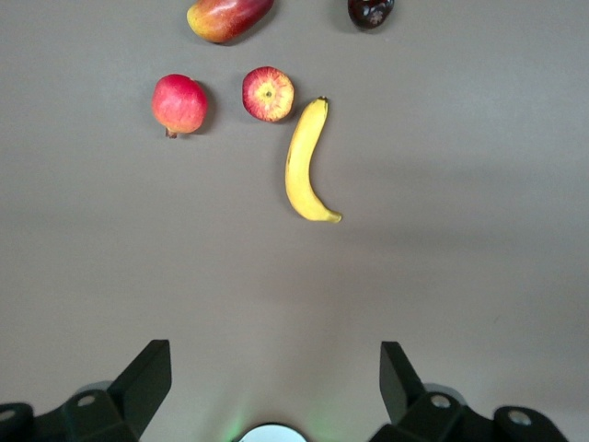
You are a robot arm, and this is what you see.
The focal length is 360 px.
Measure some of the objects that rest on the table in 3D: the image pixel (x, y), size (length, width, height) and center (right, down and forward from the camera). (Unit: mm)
- yellow banana: [301, 195]; [187, 75, 39]; [23, -86, 545] mm

